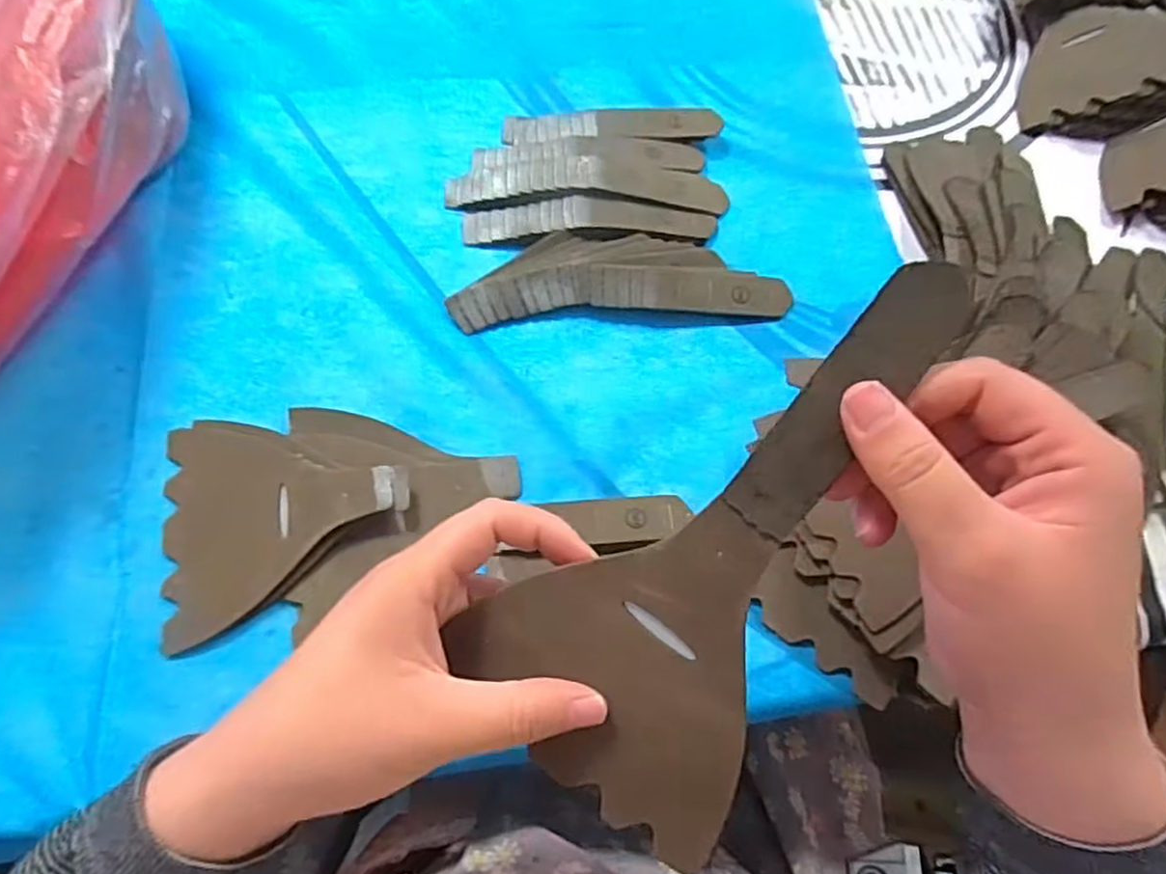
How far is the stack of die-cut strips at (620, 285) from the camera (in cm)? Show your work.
Edge pixels: (445, 305), (789, 287)
True size ≈ 21.8 cm
Size in pixels = sqrt((789 - 445)^2 + (305 - 287)^2) = 344 px
Focal length ≈ 700 px
Depth = focal length * true size / size in pixels = 700 * 21.8 / 344 = 44.4 cm
